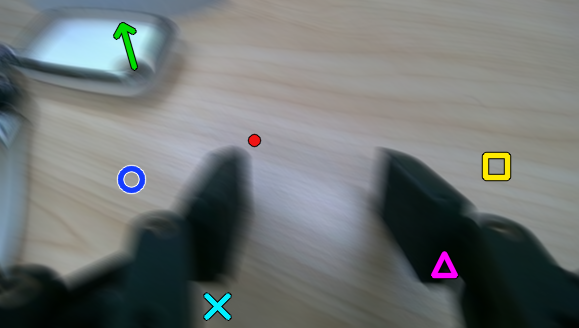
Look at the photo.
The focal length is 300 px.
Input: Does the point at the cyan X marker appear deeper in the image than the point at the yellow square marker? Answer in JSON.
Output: {"estimate": false}
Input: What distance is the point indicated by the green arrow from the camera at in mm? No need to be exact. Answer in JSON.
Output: {"estimate_mm": 137}
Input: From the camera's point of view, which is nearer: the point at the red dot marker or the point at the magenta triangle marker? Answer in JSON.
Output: {"estimate": "point at the magenta triangle marker"}
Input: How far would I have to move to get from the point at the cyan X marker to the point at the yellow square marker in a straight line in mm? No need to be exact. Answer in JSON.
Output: {"estimate_mm": 119}
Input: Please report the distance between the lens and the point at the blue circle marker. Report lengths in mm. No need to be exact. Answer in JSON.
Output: {"estimate_mm": 114}
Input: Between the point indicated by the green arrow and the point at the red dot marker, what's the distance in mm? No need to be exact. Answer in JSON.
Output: {"estimate_mm": 84}
